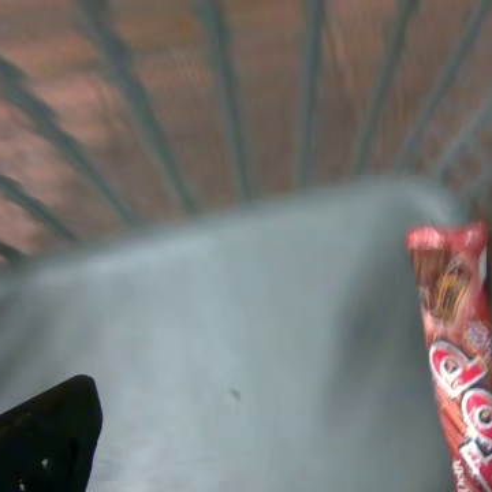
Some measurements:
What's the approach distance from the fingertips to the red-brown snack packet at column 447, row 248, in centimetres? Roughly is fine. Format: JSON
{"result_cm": 18}
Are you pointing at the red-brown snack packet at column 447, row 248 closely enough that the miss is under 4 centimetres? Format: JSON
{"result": false}
